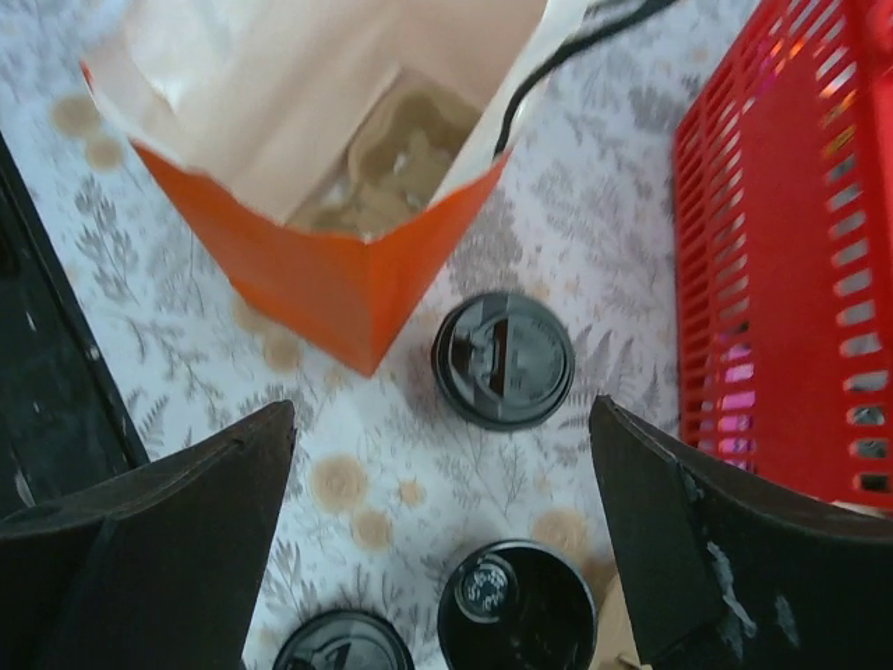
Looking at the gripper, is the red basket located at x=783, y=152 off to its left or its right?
right
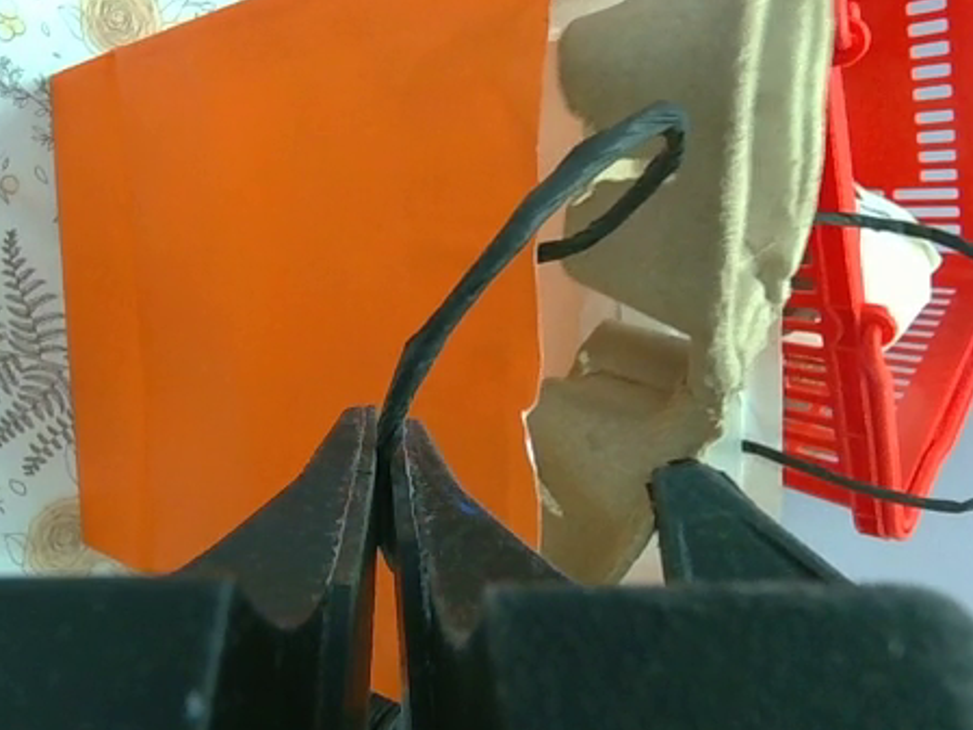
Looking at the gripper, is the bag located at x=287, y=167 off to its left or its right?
left
